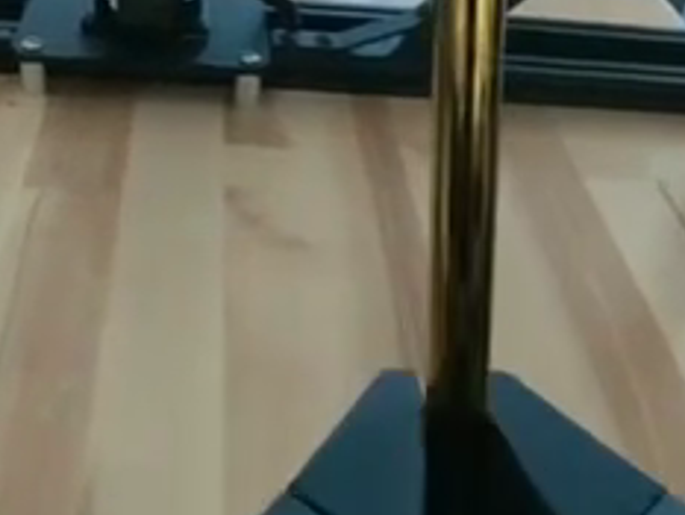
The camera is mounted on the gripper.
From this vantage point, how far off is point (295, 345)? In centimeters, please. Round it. Estimated at 38 centimetres.
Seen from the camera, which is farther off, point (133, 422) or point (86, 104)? Point (86, 104) is deeper.
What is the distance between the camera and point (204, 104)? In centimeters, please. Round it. Depth: 53 centimetres.
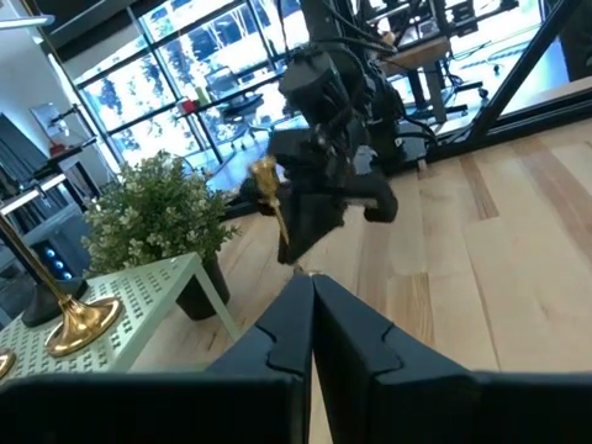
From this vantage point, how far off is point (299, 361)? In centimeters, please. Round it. Estimated at 6 centimetres.
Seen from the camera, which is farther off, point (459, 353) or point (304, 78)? Point (304, 78) is deeper.
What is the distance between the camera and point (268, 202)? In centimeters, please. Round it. Depth: 46 centimetres.
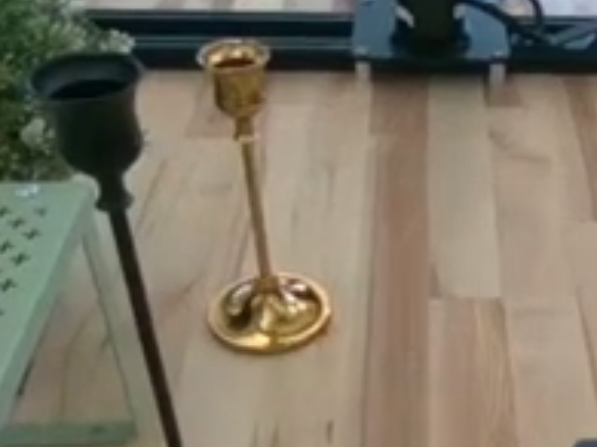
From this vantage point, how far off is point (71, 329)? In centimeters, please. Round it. Estimated at 61 centimetres.
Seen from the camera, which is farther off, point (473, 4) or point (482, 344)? Point (473, 4) is deeper.
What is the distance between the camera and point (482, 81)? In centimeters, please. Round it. Depth: 84 centimetres.
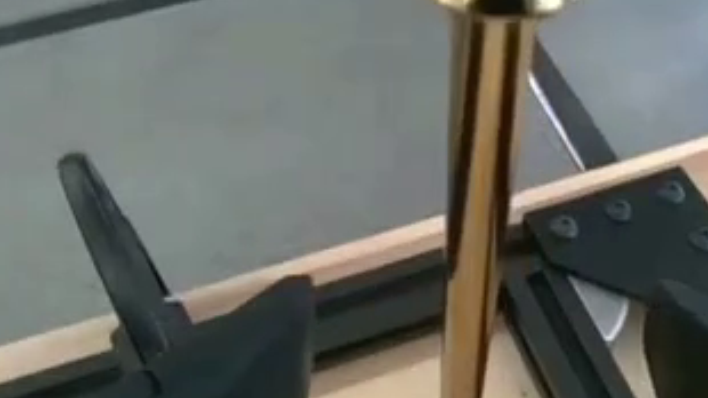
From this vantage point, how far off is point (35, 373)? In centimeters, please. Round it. Estimated at 23 centimetres.
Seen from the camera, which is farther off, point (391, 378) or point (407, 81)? Point (407, 81) is deeper.
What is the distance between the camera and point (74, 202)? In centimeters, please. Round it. Depth: 25 centimetres.
